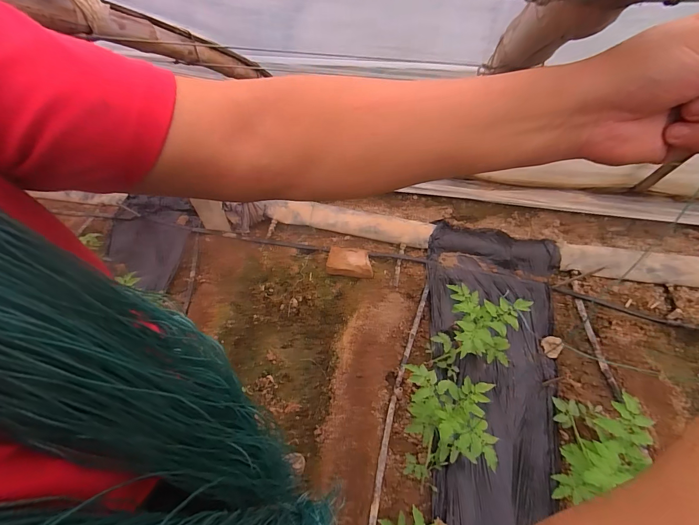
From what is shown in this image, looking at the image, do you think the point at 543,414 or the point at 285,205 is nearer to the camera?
the point at 543,414

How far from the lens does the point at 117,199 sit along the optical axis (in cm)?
165.5

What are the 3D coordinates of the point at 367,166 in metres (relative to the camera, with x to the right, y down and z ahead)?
(0.013, -0.072, 0.250)

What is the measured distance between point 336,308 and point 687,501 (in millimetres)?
1242

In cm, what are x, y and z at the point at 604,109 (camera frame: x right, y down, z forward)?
(16.0, -9.6, 20.9)

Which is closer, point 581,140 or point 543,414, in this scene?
point 581,140

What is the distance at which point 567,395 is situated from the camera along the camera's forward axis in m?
1.122

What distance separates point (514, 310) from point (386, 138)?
3.220 feet

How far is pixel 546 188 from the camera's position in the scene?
1475 mm

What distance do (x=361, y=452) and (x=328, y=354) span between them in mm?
413

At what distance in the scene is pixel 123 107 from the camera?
7.53 inches

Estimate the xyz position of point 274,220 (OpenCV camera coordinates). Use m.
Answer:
(-0.351, -0.197, 1.554)

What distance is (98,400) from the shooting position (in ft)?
0.719

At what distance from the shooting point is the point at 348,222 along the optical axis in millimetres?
1479

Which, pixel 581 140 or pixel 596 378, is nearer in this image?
pixel 581 140

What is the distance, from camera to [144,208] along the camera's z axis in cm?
164.2

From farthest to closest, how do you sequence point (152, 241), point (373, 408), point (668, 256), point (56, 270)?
point (152, 241), point (668, 256), point (373, 408), point (56, 270)

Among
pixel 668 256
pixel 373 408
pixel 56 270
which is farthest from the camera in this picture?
pixel 668 256

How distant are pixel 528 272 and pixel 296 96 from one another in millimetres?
1319

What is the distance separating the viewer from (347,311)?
133.5 centimetres

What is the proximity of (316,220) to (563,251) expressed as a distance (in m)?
1.030

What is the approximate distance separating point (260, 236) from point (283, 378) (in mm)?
635

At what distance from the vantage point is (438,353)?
1219mm
